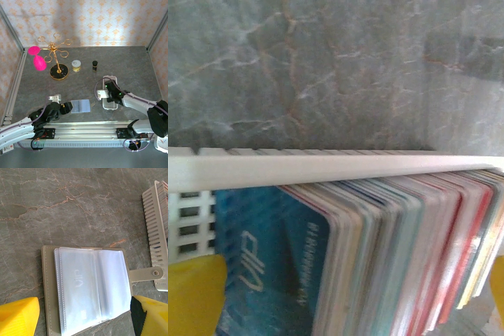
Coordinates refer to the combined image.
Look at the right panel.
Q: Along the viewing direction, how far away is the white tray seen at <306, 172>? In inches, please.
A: 2.9 in
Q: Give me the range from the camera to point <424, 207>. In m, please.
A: 0.088 m
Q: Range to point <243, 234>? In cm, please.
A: 9.1 cm
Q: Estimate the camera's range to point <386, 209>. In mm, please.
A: 77 mm
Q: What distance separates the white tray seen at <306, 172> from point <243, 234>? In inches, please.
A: 1.4 in
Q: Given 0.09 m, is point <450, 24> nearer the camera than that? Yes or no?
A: no
